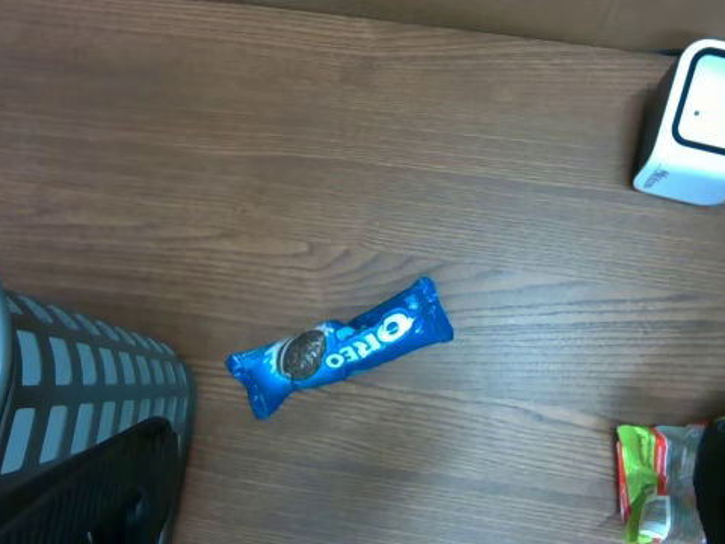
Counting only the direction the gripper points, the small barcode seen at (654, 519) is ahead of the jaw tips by 0.201 m.
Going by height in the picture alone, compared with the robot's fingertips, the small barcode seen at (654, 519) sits lower.
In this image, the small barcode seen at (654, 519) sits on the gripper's right.
